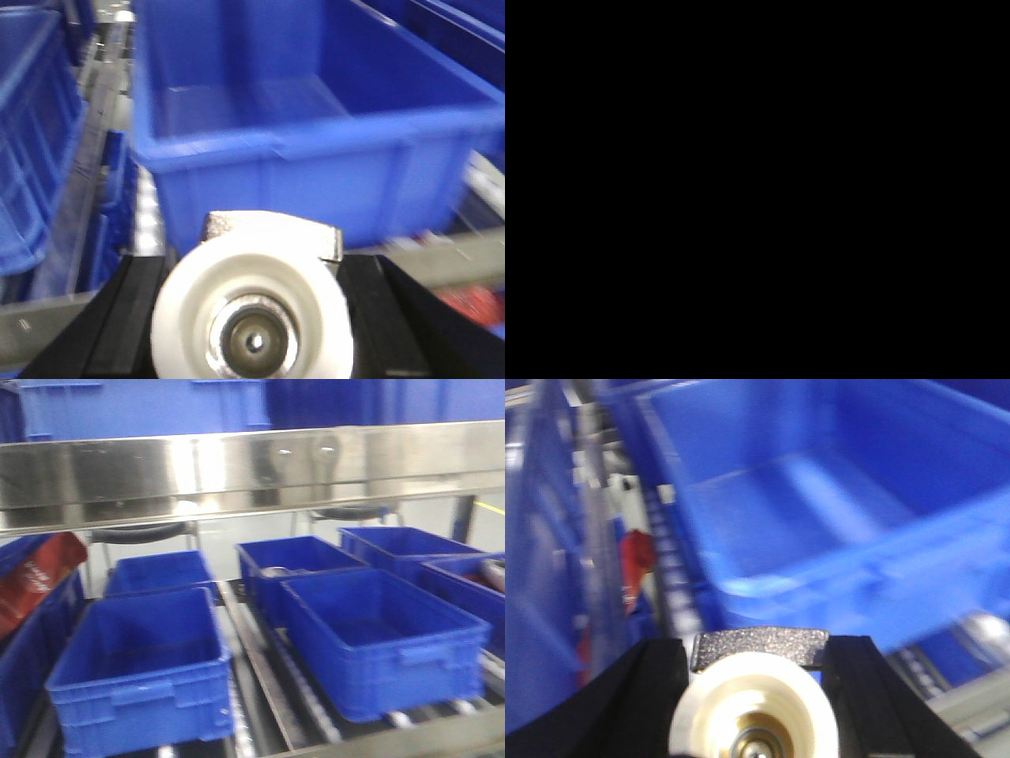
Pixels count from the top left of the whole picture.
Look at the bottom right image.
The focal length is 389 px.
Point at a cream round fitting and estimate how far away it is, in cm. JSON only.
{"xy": [753, 715], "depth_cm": 10.2}
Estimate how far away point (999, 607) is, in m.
0.39
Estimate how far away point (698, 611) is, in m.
0.46
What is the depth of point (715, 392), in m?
0.58
